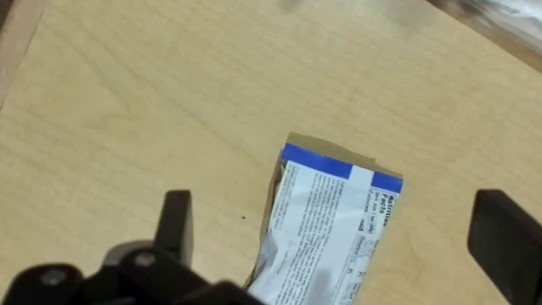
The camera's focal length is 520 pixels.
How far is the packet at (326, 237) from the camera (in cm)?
30.7
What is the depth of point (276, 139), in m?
0.307
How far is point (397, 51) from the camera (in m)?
0.298
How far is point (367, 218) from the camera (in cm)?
30.3
